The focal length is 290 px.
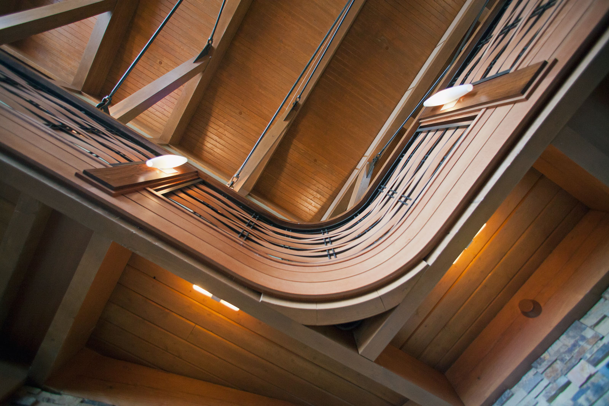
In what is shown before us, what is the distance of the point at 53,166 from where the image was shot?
1.55 metres

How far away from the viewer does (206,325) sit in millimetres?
2291

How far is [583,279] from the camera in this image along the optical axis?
1.89m

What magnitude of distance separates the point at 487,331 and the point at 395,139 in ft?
11.1

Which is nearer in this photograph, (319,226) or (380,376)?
(380,376)

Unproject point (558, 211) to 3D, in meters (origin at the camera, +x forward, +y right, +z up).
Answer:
(2.12, 1.84, -0.06)

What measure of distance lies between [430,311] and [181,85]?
4.81m

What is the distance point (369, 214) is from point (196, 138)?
3930 millimetres

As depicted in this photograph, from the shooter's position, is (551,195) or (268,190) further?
(268,190)

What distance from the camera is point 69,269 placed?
6.88 ft

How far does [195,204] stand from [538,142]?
7.66 feet

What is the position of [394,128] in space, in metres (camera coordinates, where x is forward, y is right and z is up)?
(4.80, 1.47, 1.22)

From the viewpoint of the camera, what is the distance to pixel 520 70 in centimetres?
186

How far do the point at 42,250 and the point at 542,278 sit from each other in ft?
11.7

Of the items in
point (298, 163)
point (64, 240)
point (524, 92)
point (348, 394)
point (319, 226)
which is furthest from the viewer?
point (298, 163)

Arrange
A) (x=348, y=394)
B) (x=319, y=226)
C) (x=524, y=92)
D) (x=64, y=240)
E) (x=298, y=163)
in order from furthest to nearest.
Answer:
(x=298, y=163)
(x=319, y=226)
(x=348, y=394)
(x=64, y=240)
(x=524, y=92)

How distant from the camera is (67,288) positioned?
201cm

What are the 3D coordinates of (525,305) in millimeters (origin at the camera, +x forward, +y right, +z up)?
(2109, 1591, -739)

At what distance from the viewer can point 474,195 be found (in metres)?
1.73

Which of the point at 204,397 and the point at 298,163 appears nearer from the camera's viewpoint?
the point at 204,397

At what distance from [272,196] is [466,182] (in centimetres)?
428

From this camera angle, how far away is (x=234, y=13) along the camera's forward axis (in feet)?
14.5

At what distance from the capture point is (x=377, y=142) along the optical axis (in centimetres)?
501
